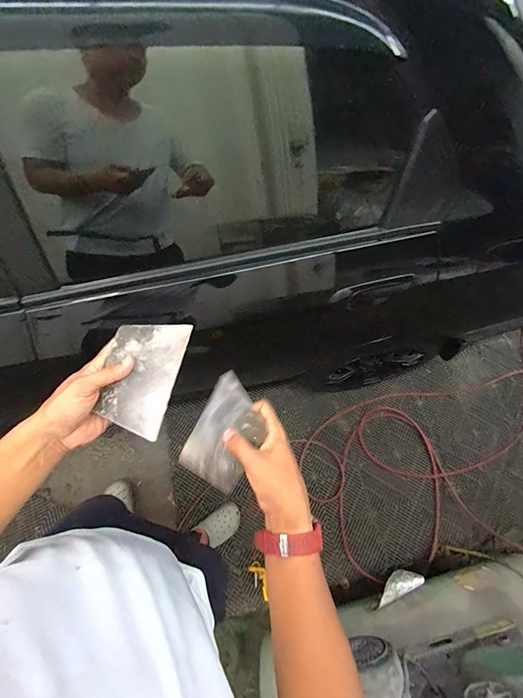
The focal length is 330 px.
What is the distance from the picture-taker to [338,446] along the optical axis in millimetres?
1530

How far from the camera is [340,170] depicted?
1420 mm

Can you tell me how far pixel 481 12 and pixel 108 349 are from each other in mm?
1349

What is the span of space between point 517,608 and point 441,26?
5.820 ft

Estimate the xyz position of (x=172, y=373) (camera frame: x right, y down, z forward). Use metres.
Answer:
(-0.110, 0.030, 0.413)

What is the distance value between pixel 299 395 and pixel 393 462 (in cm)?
52.3

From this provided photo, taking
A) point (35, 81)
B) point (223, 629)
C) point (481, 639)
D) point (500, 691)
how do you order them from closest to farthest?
point (500, 691)
point (35, 81)
point (481, 639)
point (223, 629)

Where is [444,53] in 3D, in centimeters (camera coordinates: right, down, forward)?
(57.6, -93.4, 106.4)

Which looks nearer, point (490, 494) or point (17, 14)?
point (17, 14)

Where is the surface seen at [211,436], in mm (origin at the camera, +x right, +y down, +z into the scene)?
(-70, 123, 467)

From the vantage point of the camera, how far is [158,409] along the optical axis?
15.62 inches

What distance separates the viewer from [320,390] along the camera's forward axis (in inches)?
61.26

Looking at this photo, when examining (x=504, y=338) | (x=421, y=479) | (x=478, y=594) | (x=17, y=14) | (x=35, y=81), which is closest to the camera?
(x=17, y=14)

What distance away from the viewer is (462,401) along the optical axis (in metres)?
1.64

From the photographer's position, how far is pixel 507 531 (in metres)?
1.47

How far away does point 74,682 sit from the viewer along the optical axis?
0.23 m

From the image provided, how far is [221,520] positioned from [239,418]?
1.11m

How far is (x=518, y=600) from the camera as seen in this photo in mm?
1015

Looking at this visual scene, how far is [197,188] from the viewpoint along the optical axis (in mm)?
882

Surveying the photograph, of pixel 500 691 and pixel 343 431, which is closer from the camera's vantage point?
pixel 500 691

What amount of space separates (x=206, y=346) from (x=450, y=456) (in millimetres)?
1253

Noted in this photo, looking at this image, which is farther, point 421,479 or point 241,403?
point 421,479

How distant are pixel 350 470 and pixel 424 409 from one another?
0.48 m
